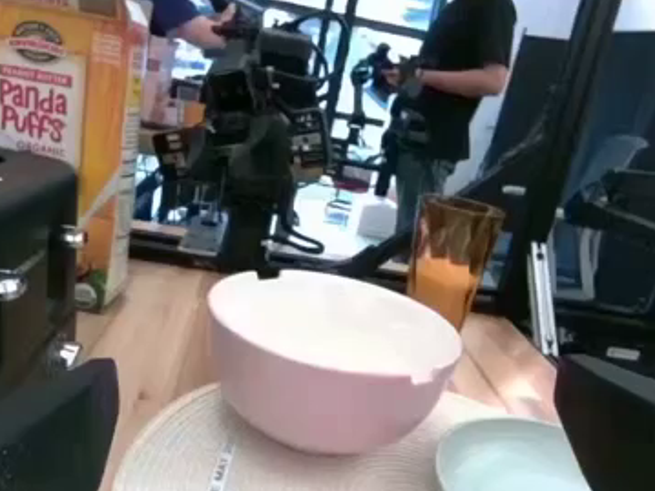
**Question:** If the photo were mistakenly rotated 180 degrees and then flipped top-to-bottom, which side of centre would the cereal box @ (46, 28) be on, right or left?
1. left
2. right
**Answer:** 2.

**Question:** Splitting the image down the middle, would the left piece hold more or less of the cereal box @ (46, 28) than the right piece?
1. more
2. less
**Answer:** 1.

